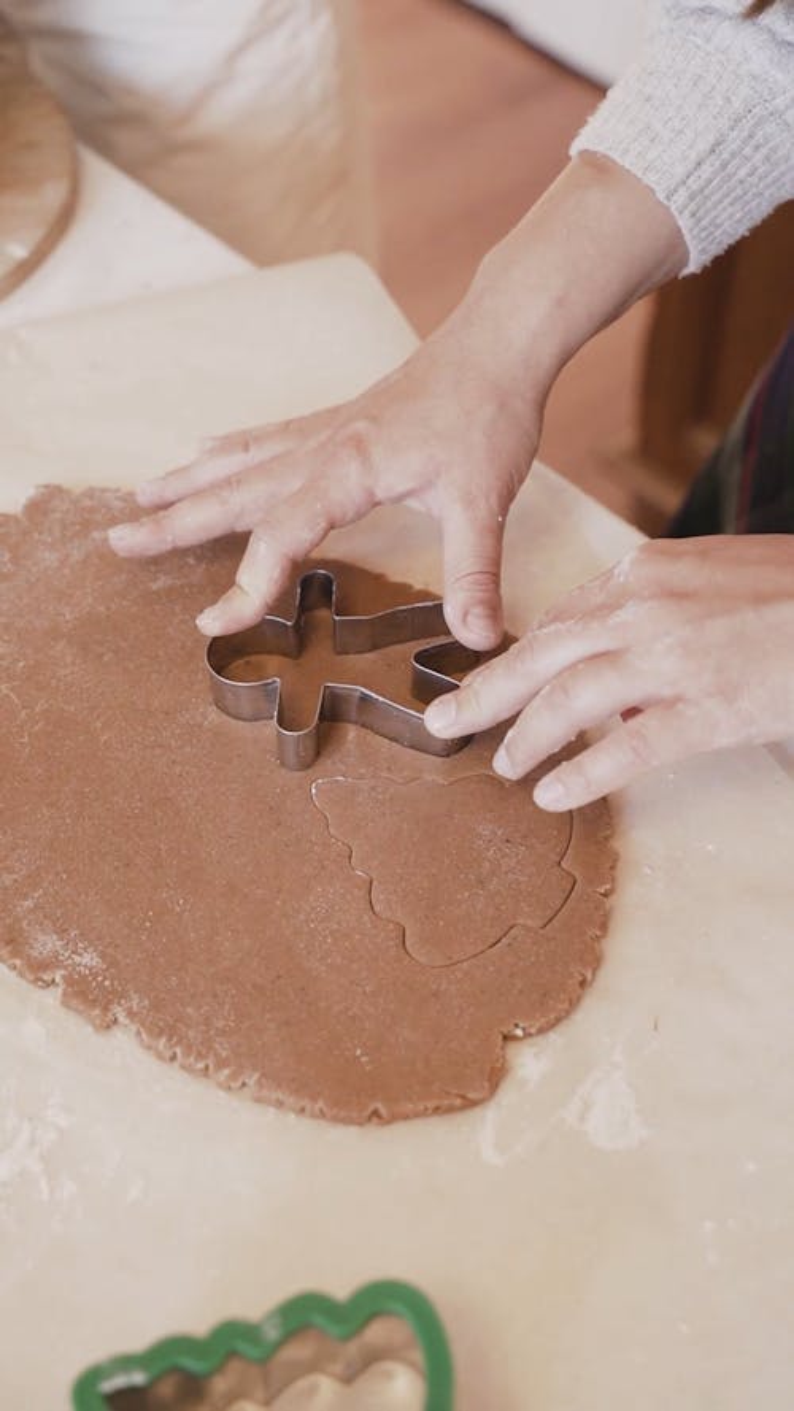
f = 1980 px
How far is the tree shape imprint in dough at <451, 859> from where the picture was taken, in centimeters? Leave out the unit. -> 68.5
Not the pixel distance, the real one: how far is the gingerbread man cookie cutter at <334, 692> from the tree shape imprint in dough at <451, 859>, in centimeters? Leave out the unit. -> 7.4
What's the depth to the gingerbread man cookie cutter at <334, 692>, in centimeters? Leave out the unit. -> 70.5
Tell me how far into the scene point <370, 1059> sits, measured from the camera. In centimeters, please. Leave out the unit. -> 64.2
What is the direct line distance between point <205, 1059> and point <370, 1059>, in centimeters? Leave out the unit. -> 5.3
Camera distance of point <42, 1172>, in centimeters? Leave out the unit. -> 62.2
